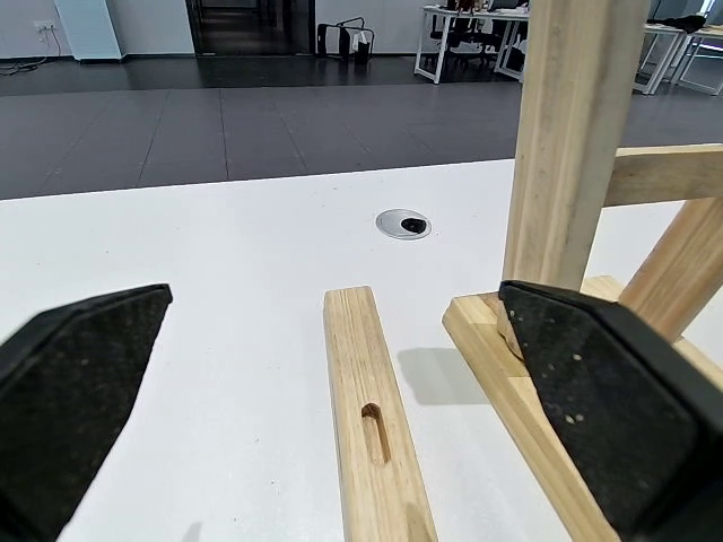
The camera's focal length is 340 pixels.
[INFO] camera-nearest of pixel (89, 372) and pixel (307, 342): pixel (89, 372)
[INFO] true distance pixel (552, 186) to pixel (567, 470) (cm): 13.1
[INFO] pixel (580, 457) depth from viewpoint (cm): 6.9
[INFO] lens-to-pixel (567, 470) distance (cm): 16.2
